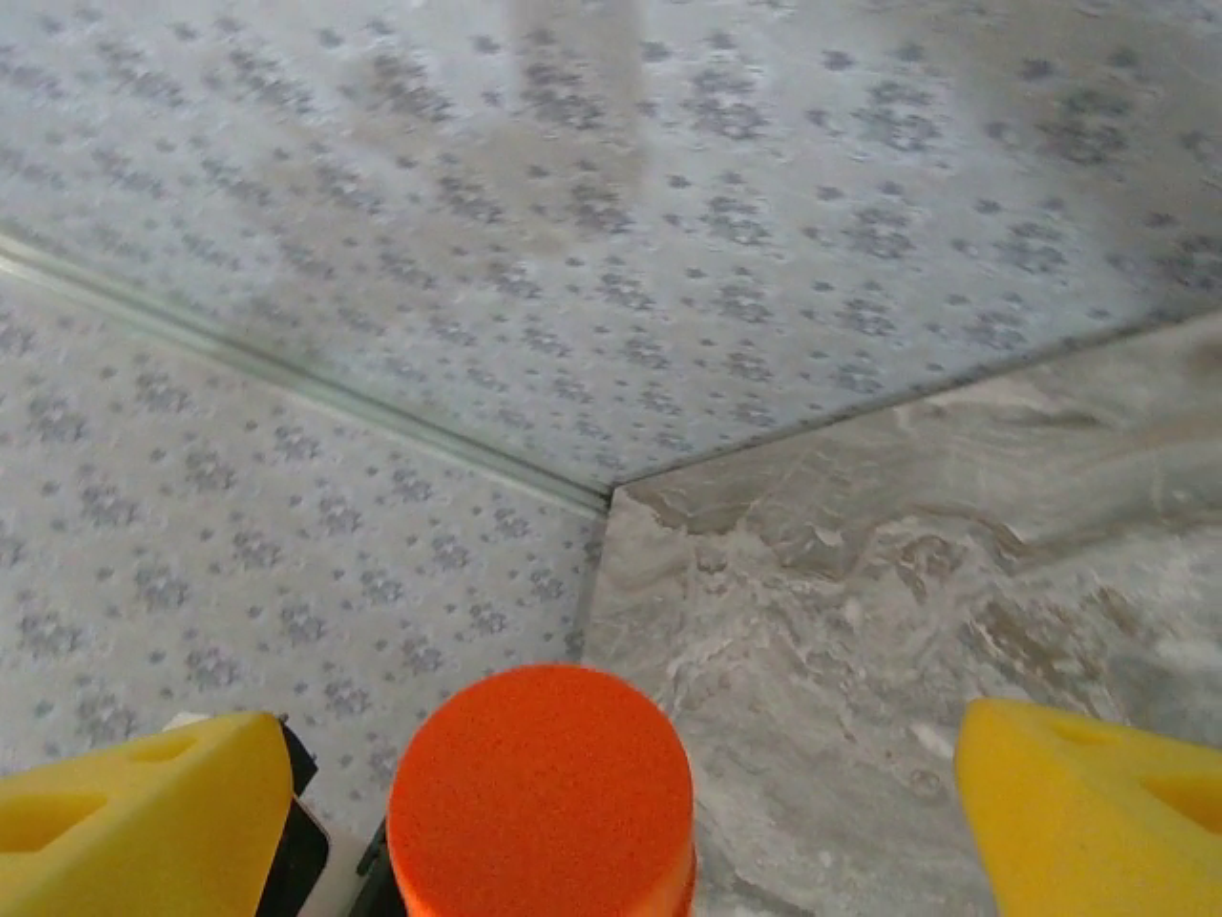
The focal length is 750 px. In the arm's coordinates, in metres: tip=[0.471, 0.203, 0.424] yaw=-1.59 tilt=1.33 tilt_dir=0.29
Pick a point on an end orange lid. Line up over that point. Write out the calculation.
End orange lid: at (493, 812)
Where the gripper would land: right of the image
Offset right in the image: about -0.043 m
Offset up in the image: about 0.004 m
Image right, in the arm's axes = (cos(yaw), sin(yaw)) = (cos(-1.59), sin(-1.59)) = (-0.019, -1.000)
Image up, in the arm's axes = (-sin(yaw), cos(yaw)) = (1.000, -0.019)
Move = offset right * image right + offset up * image up = -0.043 * (-0.019, -1.000) + 0.004 * (1.000, -0.019) = (0.005, 0.043) m
Goal = tip + move = (0.471, 0.203) + (0.005, 0.043) = (0.476, 0.246) m
Length of the move = sqrt(0.005^2 + 0.043^2) = 0.043 m
Lined up before moving (within 0.02 m)? 0.043 >= 0.02, so no
